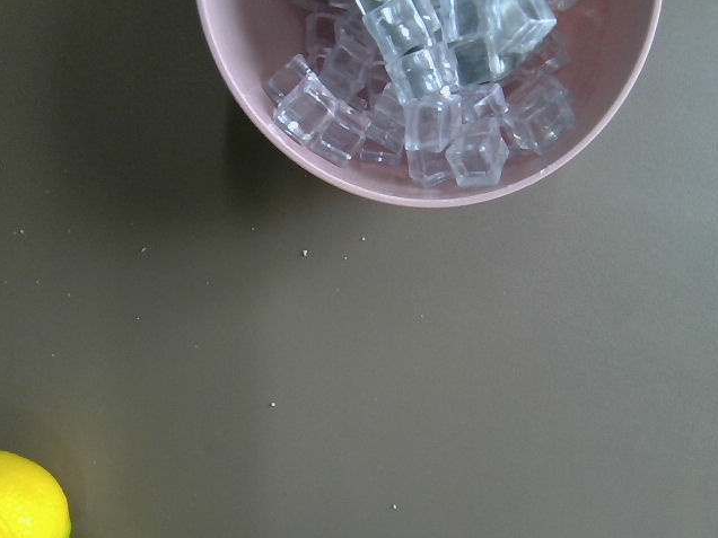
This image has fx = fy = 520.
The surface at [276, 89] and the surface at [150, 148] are 0.103 metres apart.
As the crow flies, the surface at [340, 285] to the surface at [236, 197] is 0.085 metres.
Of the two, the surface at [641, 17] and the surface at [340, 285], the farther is the surface at [340, 285].
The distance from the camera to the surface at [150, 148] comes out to 0.318 metres.
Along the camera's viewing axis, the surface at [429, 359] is 0.340 metres out.
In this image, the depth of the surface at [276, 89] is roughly 0.263 metres.
